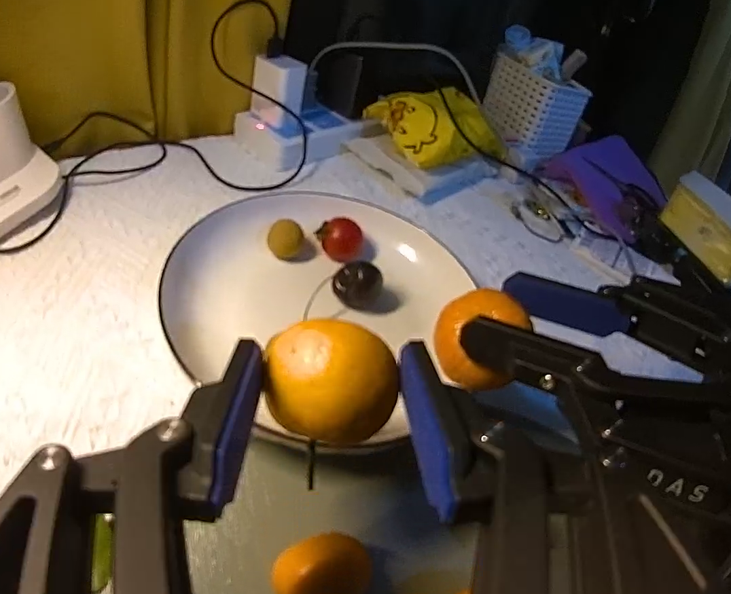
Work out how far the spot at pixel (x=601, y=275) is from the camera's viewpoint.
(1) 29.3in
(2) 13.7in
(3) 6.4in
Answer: (2)
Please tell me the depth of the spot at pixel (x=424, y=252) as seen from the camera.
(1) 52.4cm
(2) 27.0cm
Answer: (2)
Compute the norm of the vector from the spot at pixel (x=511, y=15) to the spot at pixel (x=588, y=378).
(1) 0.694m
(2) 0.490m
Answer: (1)
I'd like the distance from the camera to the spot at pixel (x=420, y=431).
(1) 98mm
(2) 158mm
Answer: (1)
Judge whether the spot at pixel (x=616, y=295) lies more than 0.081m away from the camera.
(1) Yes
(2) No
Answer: (1)
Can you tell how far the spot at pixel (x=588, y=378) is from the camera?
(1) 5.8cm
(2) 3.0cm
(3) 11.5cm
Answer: (3)
